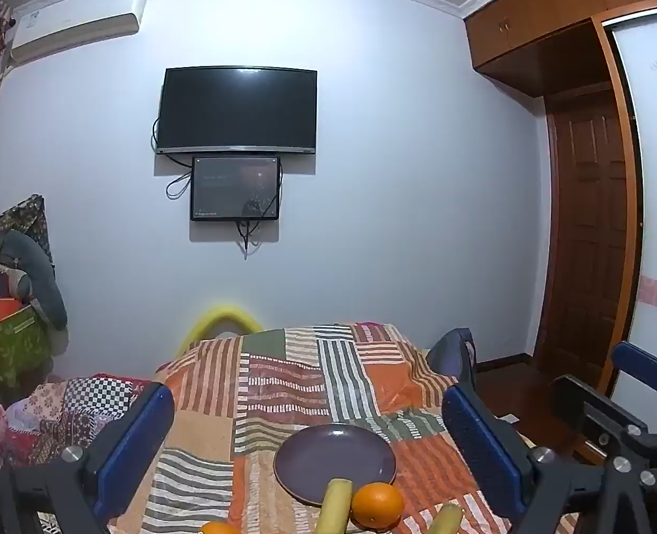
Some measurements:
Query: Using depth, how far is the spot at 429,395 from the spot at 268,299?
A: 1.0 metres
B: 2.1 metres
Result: A: 1.0 metres
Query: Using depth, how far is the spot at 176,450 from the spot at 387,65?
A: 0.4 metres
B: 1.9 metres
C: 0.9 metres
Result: B: 1.9 metres
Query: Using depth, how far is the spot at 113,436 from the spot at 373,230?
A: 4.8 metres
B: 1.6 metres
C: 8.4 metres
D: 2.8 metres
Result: B: 1.6 metres
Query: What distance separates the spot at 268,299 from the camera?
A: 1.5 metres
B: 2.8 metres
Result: A: 1.5 metres
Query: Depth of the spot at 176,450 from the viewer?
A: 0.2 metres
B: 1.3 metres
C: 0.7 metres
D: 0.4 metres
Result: D: 0.4 metres
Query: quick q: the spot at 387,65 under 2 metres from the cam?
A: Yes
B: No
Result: A: Yes
